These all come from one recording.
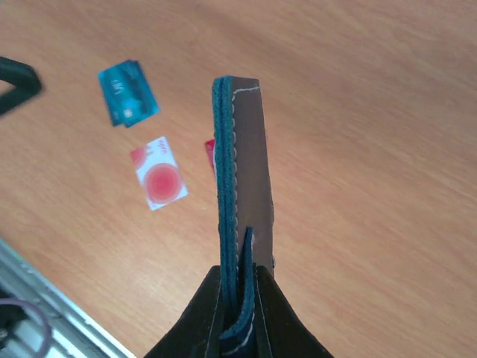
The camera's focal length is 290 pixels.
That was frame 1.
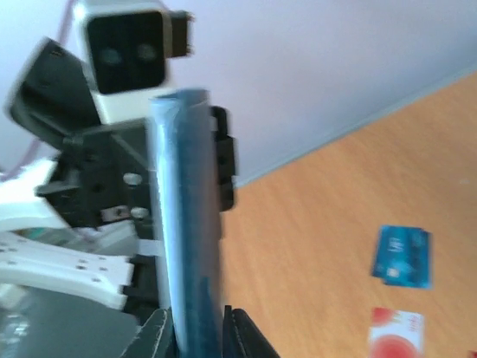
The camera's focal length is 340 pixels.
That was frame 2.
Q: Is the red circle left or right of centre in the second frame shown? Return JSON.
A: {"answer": "right"}
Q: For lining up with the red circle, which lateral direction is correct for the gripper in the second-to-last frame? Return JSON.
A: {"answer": "left"}
